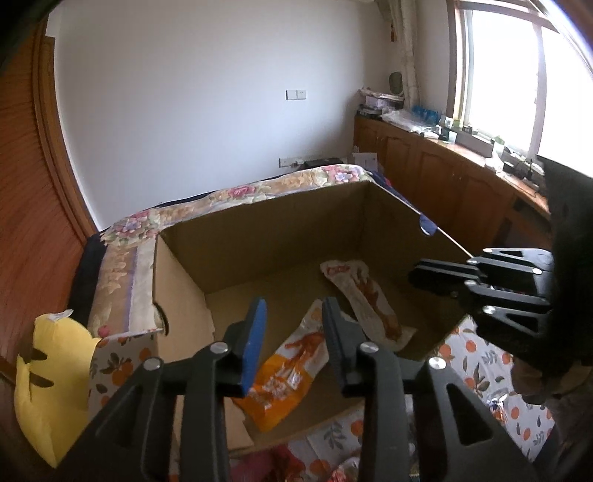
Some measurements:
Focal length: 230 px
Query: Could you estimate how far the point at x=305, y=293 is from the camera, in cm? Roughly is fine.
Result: Roughly 32 centimeters.
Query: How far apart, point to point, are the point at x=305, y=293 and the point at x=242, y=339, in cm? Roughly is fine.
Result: Roughly 24 centimeters.
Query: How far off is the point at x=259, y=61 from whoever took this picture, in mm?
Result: Roughly 1296 millimeters.
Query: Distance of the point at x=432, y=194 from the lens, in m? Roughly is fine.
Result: Roughly 1.36 meters.
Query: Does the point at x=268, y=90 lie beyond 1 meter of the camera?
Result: Yes.
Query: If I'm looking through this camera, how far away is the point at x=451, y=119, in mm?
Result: Roughly 1238 millimeters.
